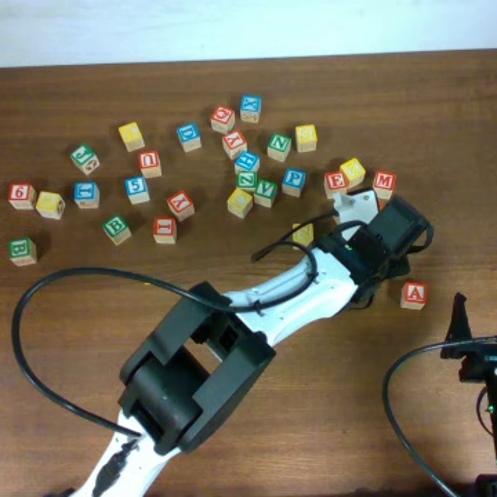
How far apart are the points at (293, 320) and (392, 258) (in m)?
0.319
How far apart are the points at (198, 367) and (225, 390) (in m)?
0.049
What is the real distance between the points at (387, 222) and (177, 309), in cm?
30.2
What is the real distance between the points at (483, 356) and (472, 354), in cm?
1.2
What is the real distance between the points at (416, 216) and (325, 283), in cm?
16.0
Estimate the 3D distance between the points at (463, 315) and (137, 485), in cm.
40.8
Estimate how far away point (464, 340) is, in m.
0.711
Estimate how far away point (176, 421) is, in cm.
52.7
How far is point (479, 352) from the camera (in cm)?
70.4
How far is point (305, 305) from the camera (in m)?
0.593
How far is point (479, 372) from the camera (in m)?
0.724
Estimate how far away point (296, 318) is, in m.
0.579
